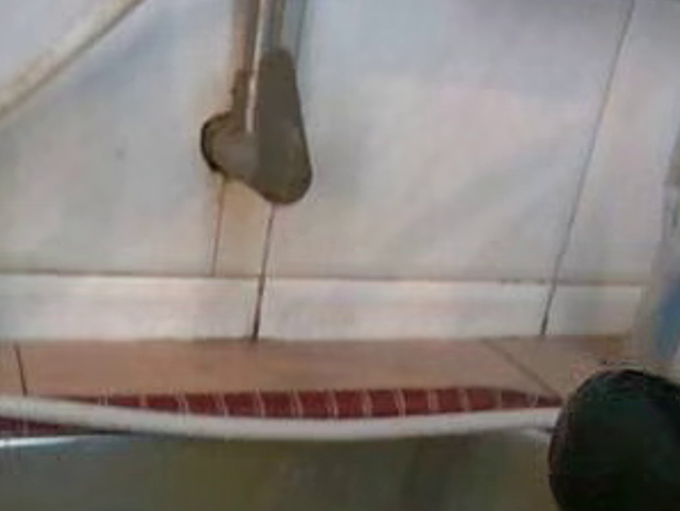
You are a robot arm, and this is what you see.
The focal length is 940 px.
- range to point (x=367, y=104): 0.504 metres
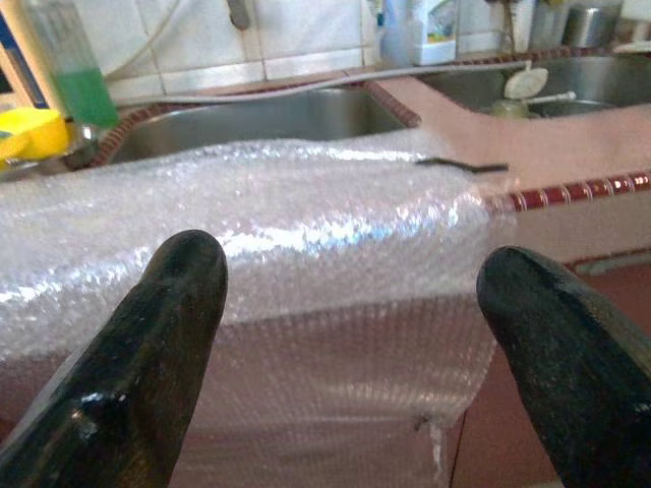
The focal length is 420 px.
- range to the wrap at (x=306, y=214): 0.321 metres
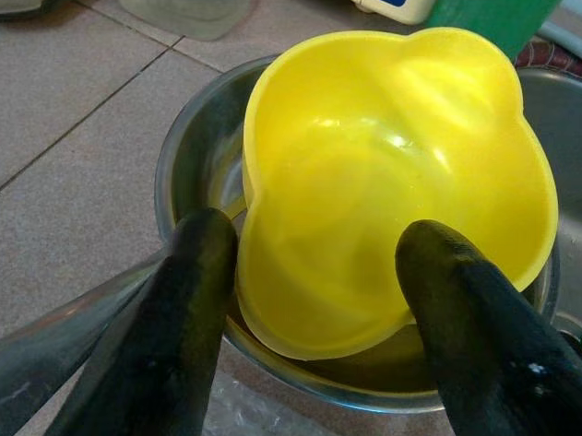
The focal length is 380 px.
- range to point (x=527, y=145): 0.131 metres
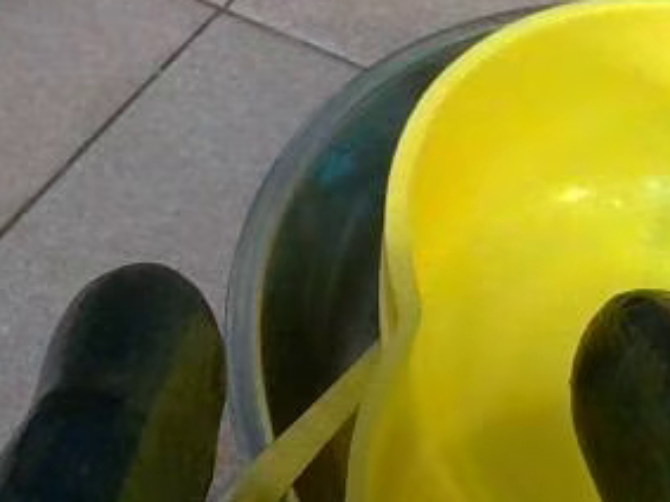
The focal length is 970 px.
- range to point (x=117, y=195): 0.210 metres
